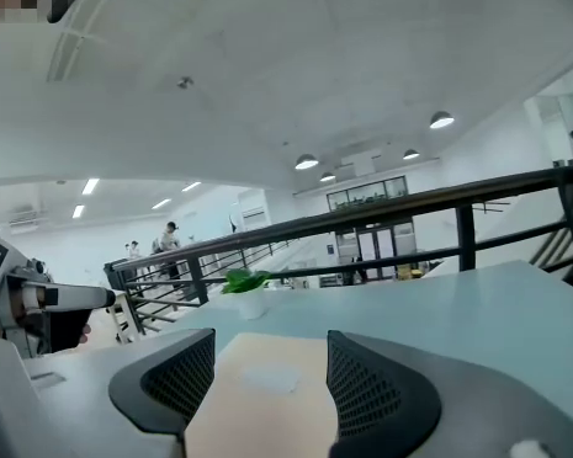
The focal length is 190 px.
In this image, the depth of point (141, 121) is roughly 6 feet.
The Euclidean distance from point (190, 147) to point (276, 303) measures 10 feet.
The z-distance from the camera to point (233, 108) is 10 feet.
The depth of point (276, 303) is 2 feet.
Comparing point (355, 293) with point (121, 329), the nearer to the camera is point (355, 293).
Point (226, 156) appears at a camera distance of 11 feet.
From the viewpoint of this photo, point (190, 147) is 9 feet away.
